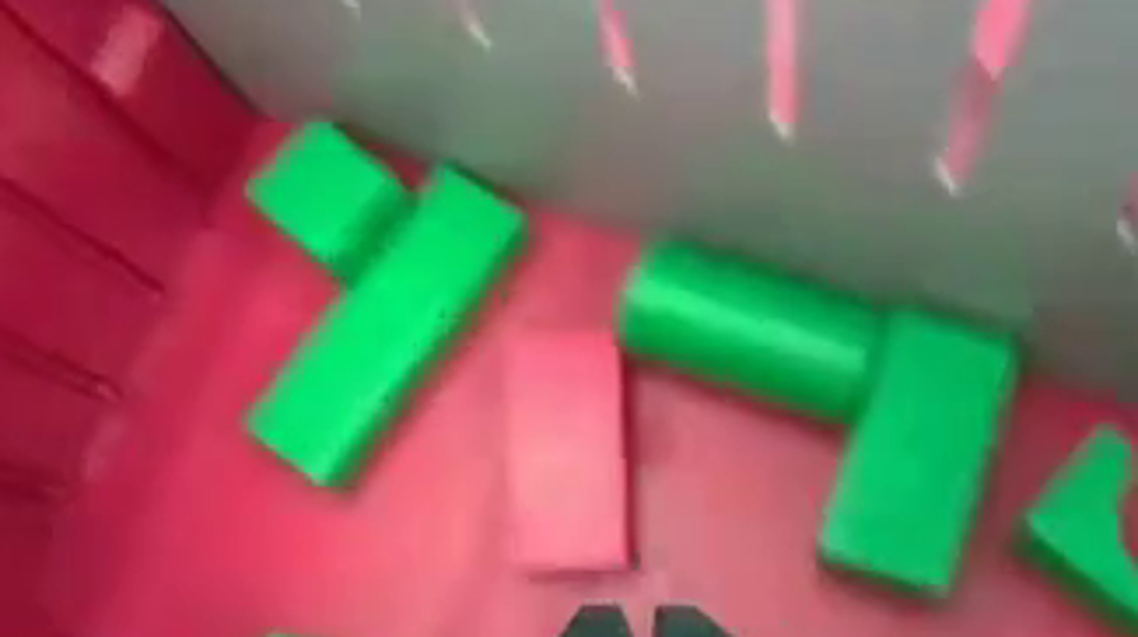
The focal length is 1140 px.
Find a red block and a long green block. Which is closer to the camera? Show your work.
Red block: at (561, 365), depth: about 30.5 cm
Long green block: at (926, 432), depth: about 26.7 cm
Depths: 26.7 < 30.5
Answer: long green block
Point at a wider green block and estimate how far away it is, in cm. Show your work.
Location: (327, 190)
Opposite edges: (279, 152), (377, 236)
Apparent span = sqrt((377 - 279)^2 + (236 - 152)^2) = 129 px
Real span: about 3.7 cm
Depth = focal length * real span / apparent span = 1140 * 3.7 / 129 = 32.7 cm
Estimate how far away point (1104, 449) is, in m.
0.270
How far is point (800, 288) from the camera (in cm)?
28.4
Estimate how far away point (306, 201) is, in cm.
31.3
